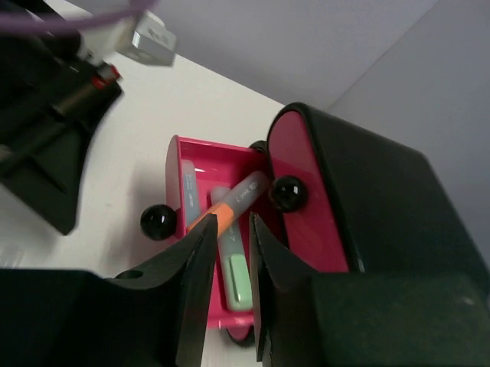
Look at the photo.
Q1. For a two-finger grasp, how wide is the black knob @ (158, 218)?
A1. Around 0.028 m.

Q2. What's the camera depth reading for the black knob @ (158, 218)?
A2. Around 0.238 m.

